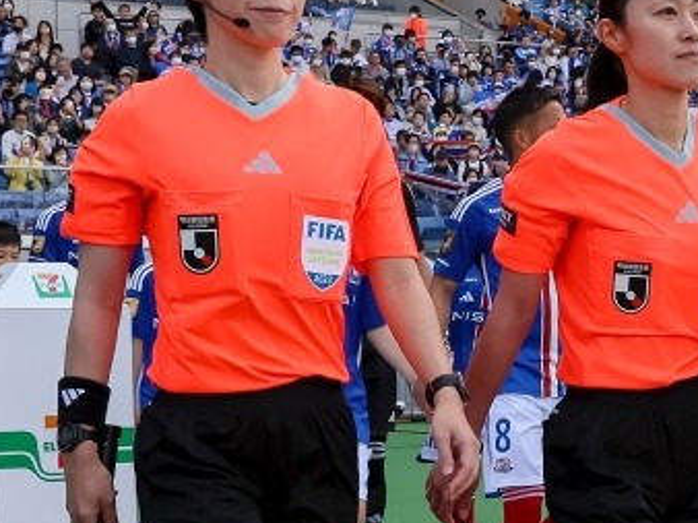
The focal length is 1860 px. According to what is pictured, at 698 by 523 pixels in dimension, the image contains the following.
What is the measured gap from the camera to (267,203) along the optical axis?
138 inches

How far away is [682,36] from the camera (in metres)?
3.93

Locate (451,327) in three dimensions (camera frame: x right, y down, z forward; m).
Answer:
(0.48, 0.31, 8.74)

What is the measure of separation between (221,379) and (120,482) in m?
4.23

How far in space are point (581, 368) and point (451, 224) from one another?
3095 millimetres

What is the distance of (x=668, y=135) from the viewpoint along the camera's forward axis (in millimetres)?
3946

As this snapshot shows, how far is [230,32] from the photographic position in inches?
144

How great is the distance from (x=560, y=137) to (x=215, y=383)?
102 cm

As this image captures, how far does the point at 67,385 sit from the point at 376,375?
16.5 feet

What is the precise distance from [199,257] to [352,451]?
1.54 feet

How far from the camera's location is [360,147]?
12.1 feet

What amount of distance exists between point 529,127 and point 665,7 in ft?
7.81

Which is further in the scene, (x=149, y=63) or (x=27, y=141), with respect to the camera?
(x=149, y=63)

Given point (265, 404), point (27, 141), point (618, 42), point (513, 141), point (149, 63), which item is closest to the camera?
point (265, 404)

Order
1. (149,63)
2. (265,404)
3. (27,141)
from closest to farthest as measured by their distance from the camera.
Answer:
(265,404), (27,141), (149,63)

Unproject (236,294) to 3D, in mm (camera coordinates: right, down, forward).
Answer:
(-208, 62, 3463)

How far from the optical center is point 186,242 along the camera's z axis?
349 centimetres

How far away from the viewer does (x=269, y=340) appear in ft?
11.4

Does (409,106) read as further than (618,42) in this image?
Yes

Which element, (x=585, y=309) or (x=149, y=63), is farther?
(x=149, y=63)

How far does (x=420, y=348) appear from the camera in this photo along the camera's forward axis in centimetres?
363

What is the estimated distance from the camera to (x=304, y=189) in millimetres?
3548

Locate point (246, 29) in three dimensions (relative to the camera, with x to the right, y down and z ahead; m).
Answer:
(-0.20, -0.45, 3.62)
